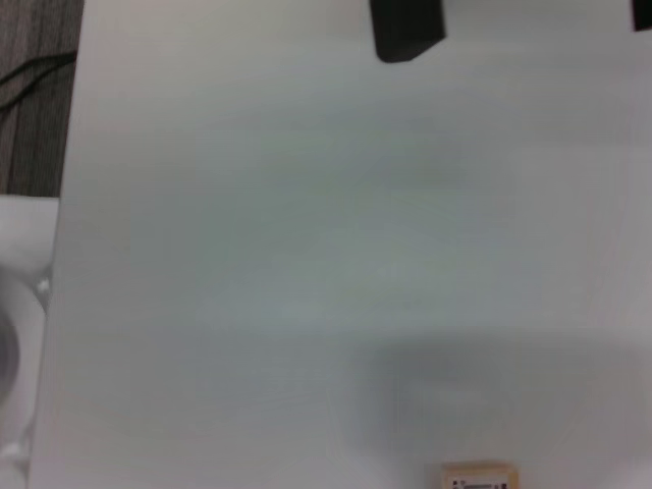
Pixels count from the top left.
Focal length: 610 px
How far away does the spot at 343,308 sit from the point where this was shot? Tell me briefly.
Estimated at 20.8 centimeters.
How far away does the spot at 395,444 sit from the point where this was shot? Tell me briefly.
Estimated at 19.8 centimeters.
How far away does the spot at 602,176 sit from the point where this was shot? Tell me briefly.
Estimated at 21.1 centimeters.
How far away does the spot at 623,271 sit from the point where this was shot? Tell me briefly.
Estimated at 20.4 centimeters.
How far away does the spot at 316,236 sit from the point where this was shot? Tell me briefly.
Estimated at 21.3 centimeters.
How far away does the spot at 167,257 sit from the point where this was shot? Tell me briefly.
Estimated at 21.5 centimeters.
